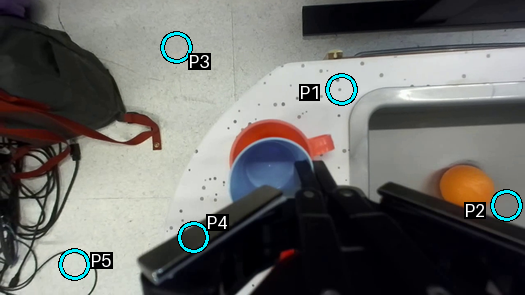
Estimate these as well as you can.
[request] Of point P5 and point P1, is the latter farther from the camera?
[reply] No.
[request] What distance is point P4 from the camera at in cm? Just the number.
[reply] 9.8
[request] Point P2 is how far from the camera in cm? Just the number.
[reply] 28.9
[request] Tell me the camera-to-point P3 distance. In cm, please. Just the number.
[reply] 80.5
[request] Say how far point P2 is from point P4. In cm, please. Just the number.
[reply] 32.1
